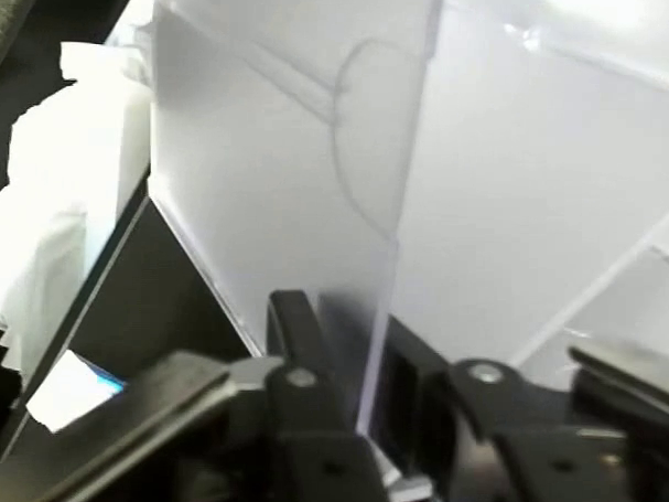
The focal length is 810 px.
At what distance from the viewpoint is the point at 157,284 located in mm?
627

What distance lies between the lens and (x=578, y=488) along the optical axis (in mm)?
98

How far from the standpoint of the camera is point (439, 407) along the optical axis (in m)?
0.133

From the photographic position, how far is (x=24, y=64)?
90.0cm

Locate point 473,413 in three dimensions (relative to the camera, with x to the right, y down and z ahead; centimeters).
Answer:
(1.9, 2.3, 12.0)

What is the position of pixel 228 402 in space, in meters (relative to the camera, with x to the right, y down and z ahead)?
(-0.016, 0.023, 0.121)

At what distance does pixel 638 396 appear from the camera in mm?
129

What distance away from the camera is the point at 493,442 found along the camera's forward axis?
0.357ft

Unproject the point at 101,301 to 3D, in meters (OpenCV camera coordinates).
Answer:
(-0.180, 0.039, 0.608)

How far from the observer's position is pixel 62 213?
0.868 meters

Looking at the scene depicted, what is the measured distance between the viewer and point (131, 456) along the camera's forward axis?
103 millimetres

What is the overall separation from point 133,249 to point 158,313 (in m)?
0.058

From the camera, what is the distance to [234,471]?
0.122m

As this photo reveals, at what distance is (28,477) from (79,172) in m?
0.787
